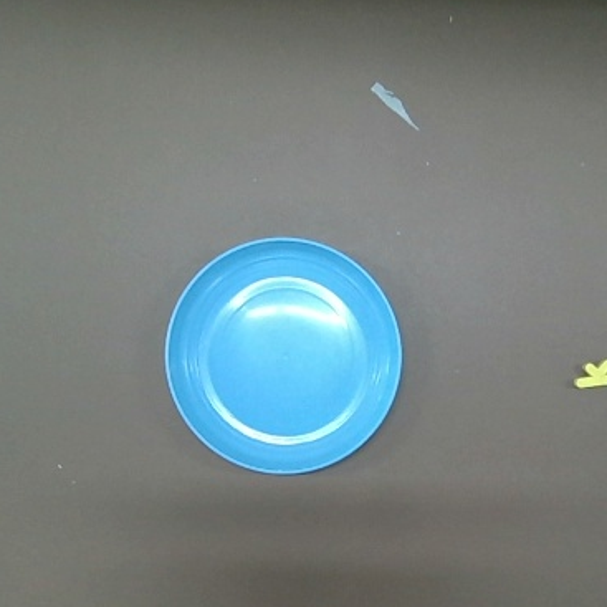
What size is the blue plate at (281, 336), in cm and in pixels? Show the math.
True size ≈ 19.8 cm
Edge pixels: (283, 238), (283, 473)
Size in the image = 473 − 238 = 235 px
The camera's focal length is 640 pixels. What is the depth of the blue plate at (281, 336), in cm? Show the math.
Depth = focal length × true size ÷ size in the image = 640 × 19.8 ÷ 235 = 53.9 cm
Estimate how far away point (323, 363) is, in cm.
55.6
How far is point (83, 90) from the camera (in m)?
0.547
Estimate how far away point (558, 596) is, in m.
0.576
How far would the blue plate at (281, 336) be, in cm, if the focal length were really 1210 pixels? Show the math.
Depth = focal length × true size ÷ size in the image = 1210 × 19.8 ÷ 235 = 101.9 cm
